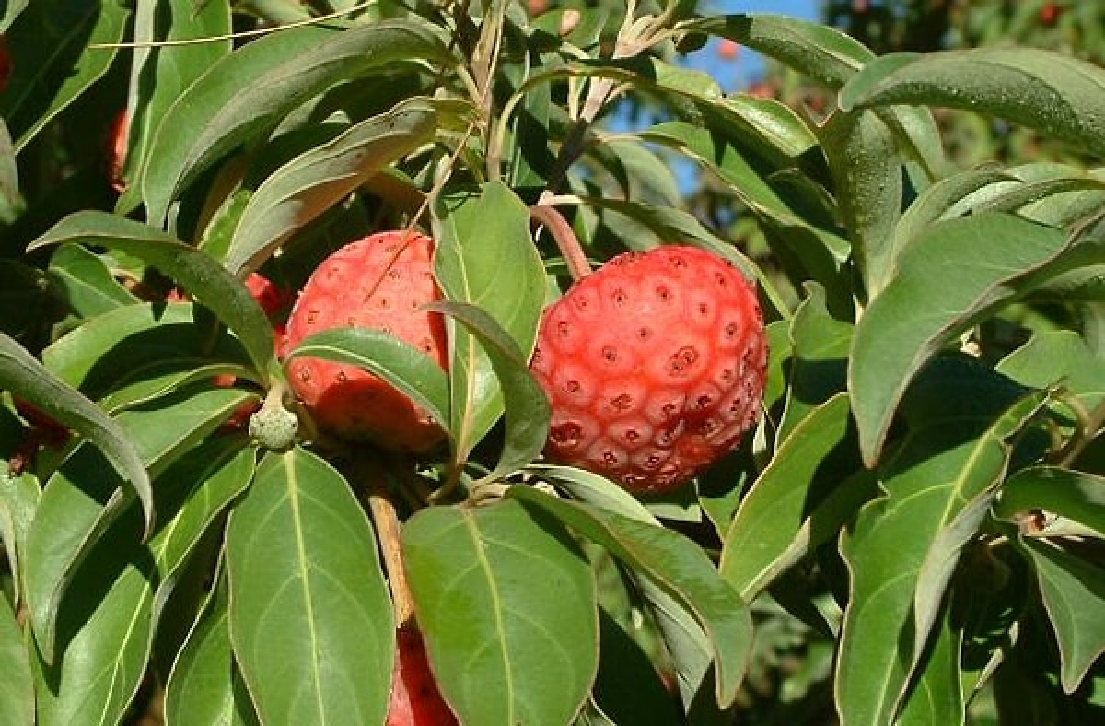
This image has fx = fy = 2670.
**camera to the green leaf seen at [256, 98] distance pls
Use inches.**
~13.6 inches

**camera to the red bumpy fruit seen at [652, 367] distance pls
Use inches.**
~13.8 inches

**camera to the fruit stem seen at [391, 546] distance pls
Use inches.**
~13.6 inches

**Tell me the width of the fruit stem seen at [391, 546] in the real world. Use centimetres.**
~0.3 centimetres

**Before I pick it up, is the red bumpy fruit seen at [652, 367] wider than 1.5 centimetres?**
Yes

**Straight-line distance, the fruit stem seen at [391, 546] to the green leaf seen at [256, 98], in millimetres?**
~60 millimetres

